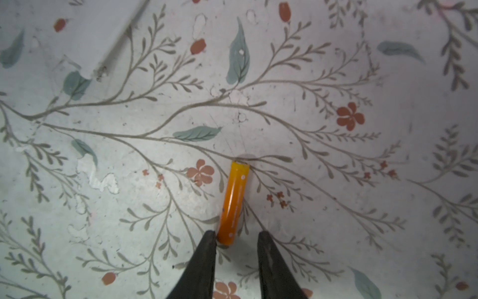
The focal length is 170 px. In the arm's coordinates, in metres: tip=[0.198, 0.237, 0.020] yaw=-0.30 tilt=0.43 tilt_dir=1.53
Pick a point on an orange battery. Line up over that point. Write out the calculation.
Orange battery: at (239, 169)
Going straight down, the gripper lands at: (235, 238)
Offset right in the picture ~ 0.003 m
Offset up in the picture ~ 0.039 m
Picture right, in the arm's axes = (cos(yaw), sin(yaw)) = (cos(-0.30), sin(-0.30)) = (0.955, -0.296)
Picture up, in the arm's axes = (-sin(yaw), cos(yaw)) = (0.296, 0.955)
Move = offset right * picture right + offset up * picture up = 0.003 * (0.955, -0.296) + 0.039 * (0.296, 0.955) = (0.014, 0.036) m
Goal = tip + move = (0.198, 0.237) + (0.014, 0.036) = (0.212, 0.273) m
Distance to move = sqrt(0.014**2 + 0.036**2) = 0.039 m
Already lined up (within 0.02 m)? 0.039 >= 0.02, so no
